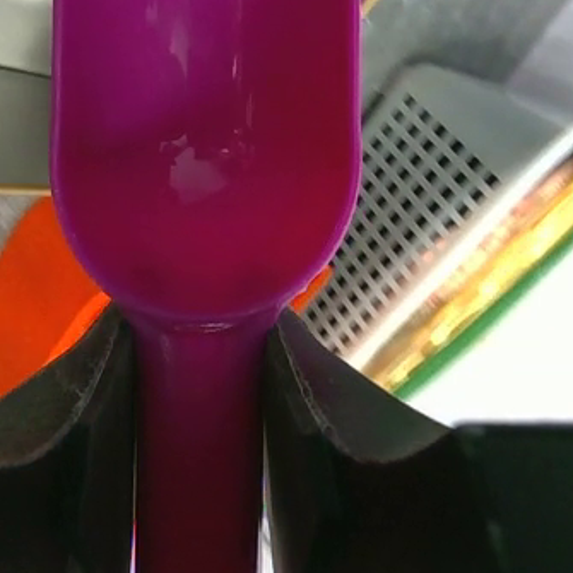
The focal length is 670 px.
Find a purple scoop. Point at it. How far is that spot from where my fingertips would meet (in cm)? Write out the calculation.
Where the fingertips would meet: pixel (200, 305), depth ≈ 14.9 cm
Purple scoop: pixel (206, 17), depth ≈ 11.0 cm
Ahead = object depth − fingertip depth = 11.0 − 14.9 = -3.9 cm
Right of the fingertips ≈ 0.1 cm
Down from the fingertips ≈ -5.3 cm
Straight-line distance = √(ahead² + right² + down²) = √((-3.9)² + 0.1² + (-5.3)²) = 6.6 cm
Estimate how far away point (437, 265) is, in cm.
34.9
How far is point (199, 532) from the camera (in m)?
0.120
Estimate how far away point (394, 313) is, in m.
0.364
